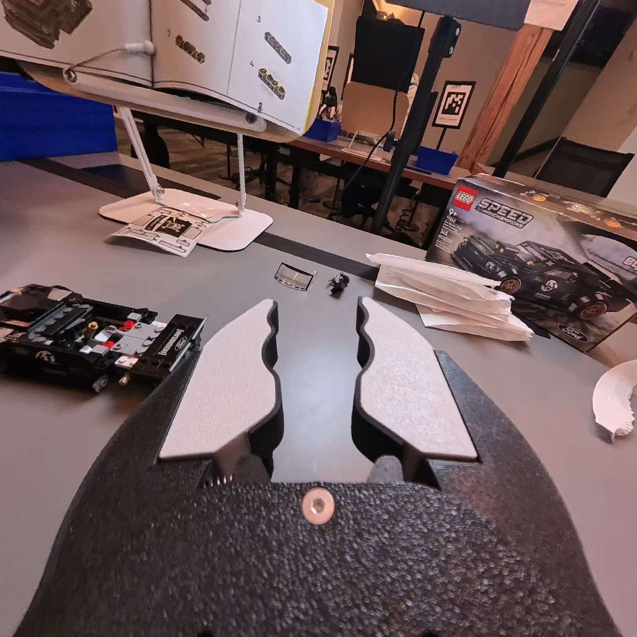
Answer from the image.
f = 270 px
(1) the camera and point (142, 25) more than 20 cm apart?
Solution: yes
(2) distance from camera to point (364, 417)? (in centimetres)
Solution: It's 7.0 cm away.
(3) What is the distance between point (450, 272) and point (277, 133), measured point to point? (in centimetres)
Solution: Around 27.6 cm.
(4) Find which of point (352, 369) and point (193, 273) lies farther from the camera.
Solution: That would be point (193, 273).
